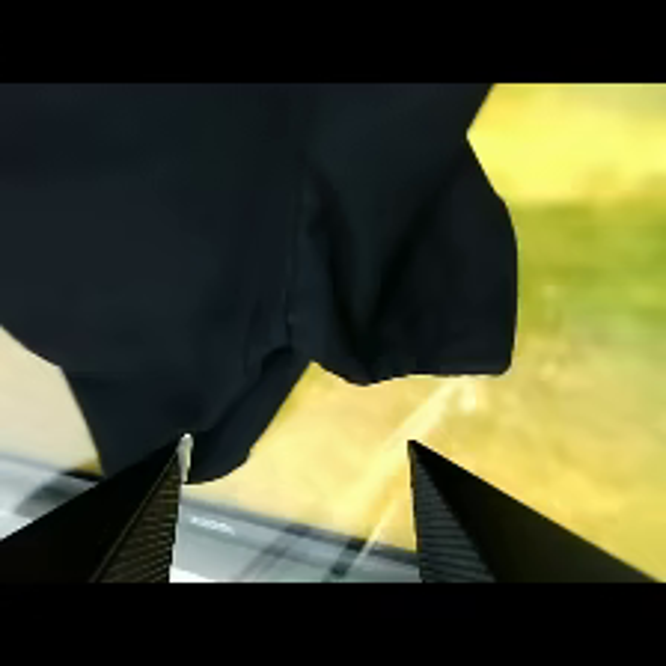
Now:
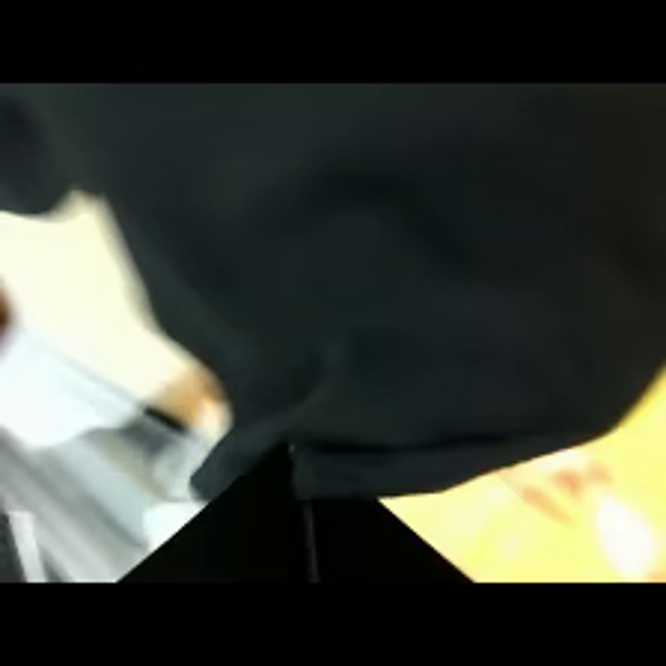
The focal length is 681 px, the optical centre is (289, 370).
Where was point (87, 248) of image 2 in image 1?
[10, 348]
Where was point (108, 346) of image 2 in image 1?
[38, 429]
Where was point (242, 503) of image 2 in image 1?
on the gripper
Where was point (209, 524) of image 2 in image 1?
on the gripper
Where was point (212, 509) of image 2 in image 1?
on the gripper
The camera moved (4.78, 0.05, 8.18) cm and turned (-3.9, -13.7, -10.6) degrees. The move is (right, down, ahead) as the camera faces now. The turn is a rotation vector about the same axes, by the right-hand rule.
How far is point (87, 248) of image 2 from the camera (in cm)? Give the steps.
Match in image 1: (10, 348)
Lens distortion: small
With the camera's turn undone = (10, 348) rotated by (3.9, 13.7, 10.6) degrees = (197, 271)
Parallax in x = 197 - 87 = 110 px
Pixels from centre = 197 - 289 = -92 px
Depth = (focal length · move right - pixels from centre · move ahead) / parallax = (681 · 4.78 - (-92) · 8.18) / 110 = (3255.18 - (-752.56)) / 110 = 4007.74 / 110 = 36.4 cm
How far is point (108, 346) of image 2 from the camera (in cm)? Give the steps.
Match in image 1: (38, 429)
Lens distortion: small
With the camera's turn undone = (38, 429) rotated by (3.9, 13.7, 10.6) degrees = (209, 351)
Parallax in x = 209 - 108 = 101 px
Pixels from centre = 209 - 289 = -80 px
Depth = (focal length · move right - pixels from centre · move ahead) / parallax = (681 · 4.78 - (-80) · 8.18) / 101 = (3255.18 - (-654.4)) / 101 = 3909.58 / 101 = 38.7 cm
